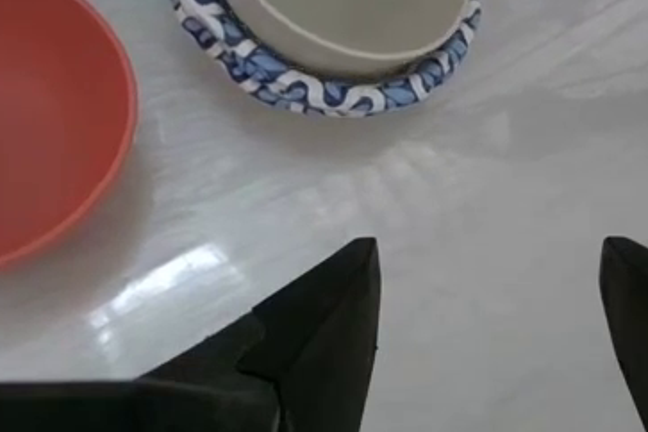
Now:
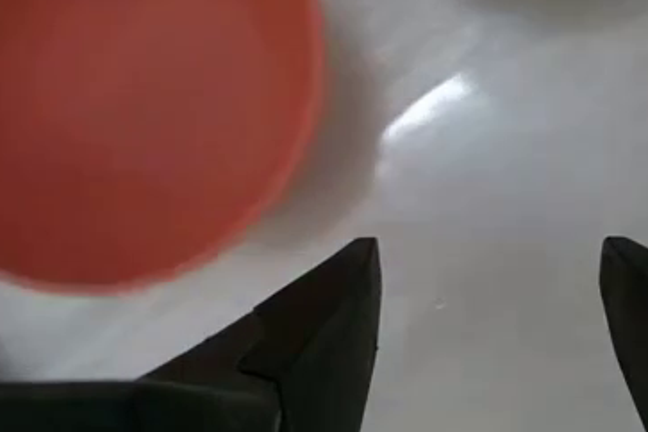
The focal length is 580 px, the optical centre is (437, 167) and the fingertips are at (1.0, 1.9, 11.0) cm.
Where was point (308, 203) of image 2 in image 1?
[65, 264]
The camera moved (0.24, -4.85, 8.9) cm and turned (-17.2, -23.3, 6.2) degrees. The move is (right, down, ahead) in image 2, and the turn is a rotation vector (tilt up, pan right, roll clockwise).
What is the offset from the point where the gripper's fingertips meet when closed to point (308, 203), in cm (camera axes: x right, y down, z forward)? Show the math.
In image 1: (65, 264)
Lens distortion: small
With the camera's turn undone = (65, 264) rotated by (17.2, 23.3, -6.2) degrees = (346, 107)
Shift in y = 107 - 203 = -96 px
Pixels from centre = 107 - 167 = -60 px
Depth = (focal length · move down - pixels from centre · move ahead) / shift = (580 · (-4.85) - (-60) · 8.9) / (-96) = (-2813 - (-534)) / (-96) = -2279 / (-96) = 23.7 cm
Right of the camera = (x - centre x) · depth / focal length = (308 - 437) · 23.7 / 580 = -5.3 cm
Down from the camera = (y - centre y) · depth / focal length = (203 - 167) · 23.7 / 580 = 1.5 cm
From the fingertips = (right, down, depth) - fingertips = (-5.3, 1.5, 23.7) - (1.0, 1.9, 11.0) = (-6.3, -0.4, 12.7) cm
Would closing now pinch that exact spot? no
